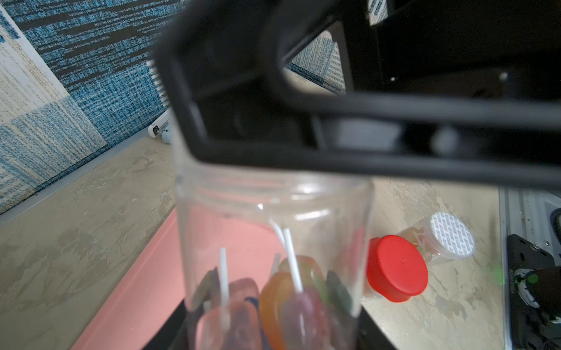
- Identify the one closer to the camera: the spot at (x=464, y=319) or the spot at (x=145, y=310). Return JSON.
- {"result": "spot at (x=145, y=310)"}
- Can you tell how far the spot at (x=114, y=187) is from the camera in centimetres? Return JSON.
- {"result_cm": 34.5}
- Which one is deeper in the image, the spot at (x=57, y=218) or the spot at (x=175, y=11)? Return JSON.
- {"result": "spot at (x=175, y=11)"}
- Give the 3D distance separating the spot at (x=175, y=11) and the spot at (x=57, y=218). (Unit: centimetres) Return JSON.
- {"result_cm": 40.9}
- Depth reading at the spot at (x=432, y=328) in centimetres? Return JSON.
- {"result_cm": 30.7}
- i need the depth for the spot at (x=443, y=339)
(Unit: centimetres) Return JSON.
- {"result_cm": 30.2}
